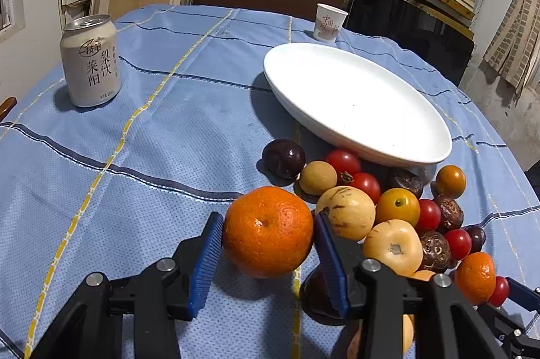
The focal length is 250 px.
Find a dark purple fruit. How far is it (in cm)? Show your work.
Location: (283, 156)
Opposite edges: (268, 143), (300, 172)
Size in pixels = sqrt((300 - 268)^2 + (172 - 143)^2) = 43 px
Actual size ≈ 3.3 cm
Distance = focal length * actual size / size in pixels = 250 * 3.3 / 43 = 19.2 cm
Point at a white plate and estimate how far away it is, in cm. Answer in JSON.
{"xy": [352, 102], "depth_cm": 30.1}
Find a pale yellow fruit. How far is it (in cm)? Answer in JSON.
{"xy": [350, 209], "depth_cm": 14.3}
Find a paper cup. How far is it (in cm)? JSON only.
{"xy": [330, 18], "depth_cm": 46.3}
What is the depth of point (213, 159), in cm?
19.6
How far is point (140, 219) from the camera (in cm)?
14.4
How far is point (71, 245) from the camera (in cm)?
11.5
